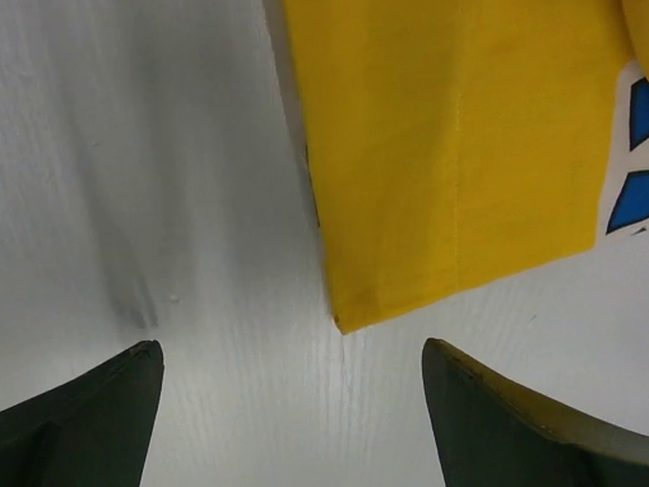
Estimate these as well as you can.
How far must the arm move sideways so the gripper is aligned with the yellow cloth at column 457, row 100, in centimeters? right: 4.4 centimeters
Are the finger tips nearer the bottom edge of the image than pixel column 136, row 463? no
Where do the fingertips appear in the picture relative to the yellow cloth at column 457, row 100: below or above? below
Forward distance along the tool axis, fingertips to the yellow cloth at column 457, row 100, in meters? 0.042 meters
